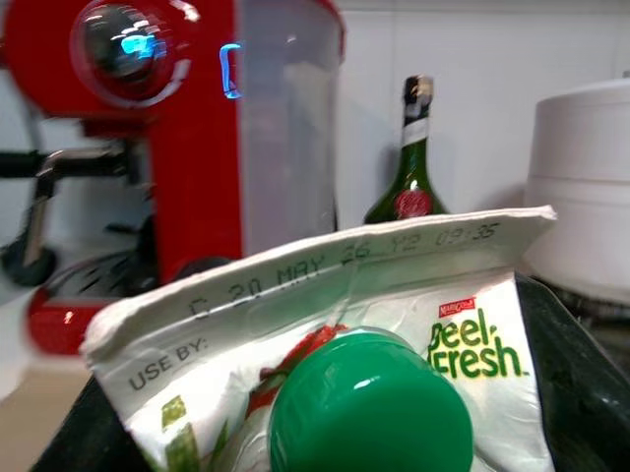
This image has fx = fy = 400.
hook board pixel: No hook board in this image.
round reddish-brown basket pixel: Not in frame.
